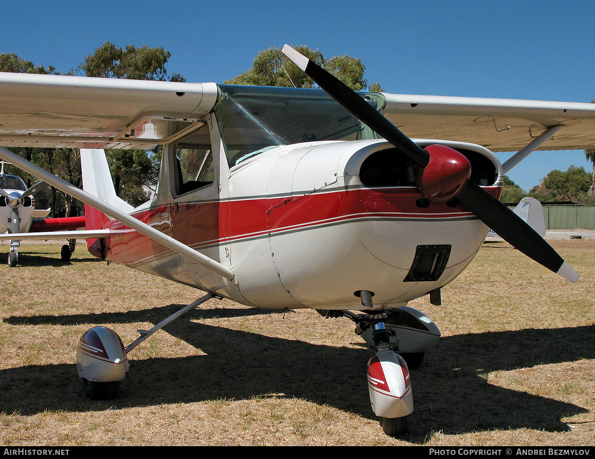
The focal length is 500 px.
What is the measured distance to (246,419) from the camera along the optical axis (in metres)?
3.63

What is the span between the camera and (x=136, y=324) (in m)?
7.15

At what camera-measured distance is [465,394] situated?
4223mm

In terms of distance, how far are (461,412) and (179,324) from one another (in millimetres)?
4513

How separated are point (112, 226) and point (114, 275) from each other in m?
5.67

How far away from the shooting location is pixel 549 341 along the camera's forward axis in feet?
19.8

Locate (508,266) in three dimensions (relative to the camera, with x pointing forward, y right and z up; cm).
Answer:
(1333, 563, -100)

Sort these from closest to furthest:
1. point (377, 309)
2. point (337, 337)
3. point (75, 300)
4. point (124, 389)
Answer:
1. point (377, 309)
2. point (124, 389)
3. point (337, 337)
4. point (75, 300)

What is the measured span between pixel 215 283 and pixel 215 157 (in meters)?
1.06

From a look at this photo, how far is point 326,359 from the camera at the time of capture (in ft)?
17.6

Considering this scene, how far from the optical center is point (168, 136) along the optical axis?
5059mm

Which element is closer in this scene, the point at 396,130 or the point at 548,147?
the point at 396,130

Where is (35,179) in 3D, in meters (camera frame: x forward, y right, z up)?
(40.00, -20.99, 3.98)

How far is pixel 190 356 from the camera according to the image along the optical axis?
5.55 m

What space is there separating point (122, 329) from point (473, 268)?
31.3 feet

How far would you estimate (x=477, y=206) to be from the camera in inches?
121

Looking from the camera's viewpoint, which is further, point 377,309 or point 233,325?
point 233,325

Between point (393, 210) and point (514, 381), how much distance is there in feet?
8.80

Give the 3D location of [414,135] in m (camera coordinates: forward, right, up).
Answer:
(6.27, 1.46, 1.19)

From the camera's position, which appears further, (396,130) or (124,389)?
(124,389)

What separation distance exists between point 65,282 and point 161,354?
6443 millimetres

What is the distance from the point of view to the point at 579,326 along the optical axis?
22.1 ft

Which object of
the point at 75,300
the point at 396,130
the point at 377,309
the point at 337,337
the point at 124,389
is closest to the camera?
the point at 396,130
